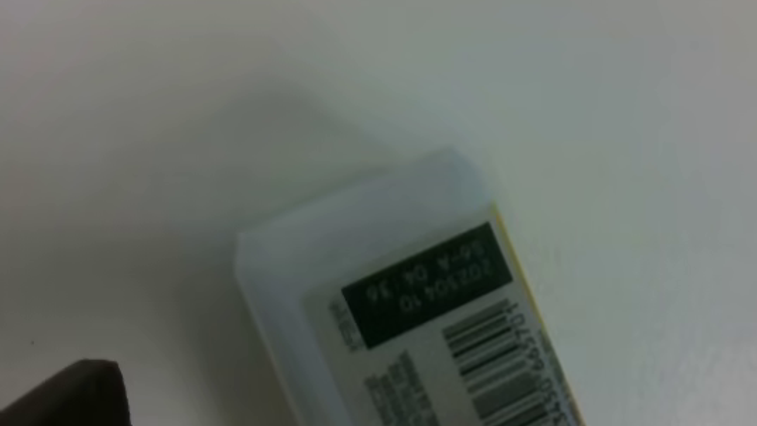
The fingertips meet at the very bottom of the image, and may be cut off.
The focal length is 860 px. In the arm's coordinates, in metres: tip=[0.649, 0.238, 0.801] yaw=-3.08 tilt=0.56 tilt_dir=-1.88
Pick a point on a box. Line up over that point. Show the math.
Box: at (436, 406)
Going straight down, the gripper lands at: (470, 406)
Error right in the image ~ -0.005 m
Error up in the image ~ 0.000 m
Image right, in the arm's axes = (cos(yaw), sin(yaw)) = (cos(-3.08), sin(-3.08)) = (-0.998, -0.062)
Image up, in the arm's axes = (-sin(yaw), cos(yaw)) = (0.062, -0.998)
Move = error right * image right + error up * image up = -0.005 * (-0.998, -0.062) + 0.000 * (0.062, -0.998) = (0.005, 0.000) m
Goal = tip + move = (0.649, 0.238) + (0.005, 0.000) = (0.654, 0.238) m
Length of the move = sqrt(0.005**2 + 0.000**2) = 0.005 m
Lined up before the move (within 0.02 m)? 0.005 < 0.02, so yes
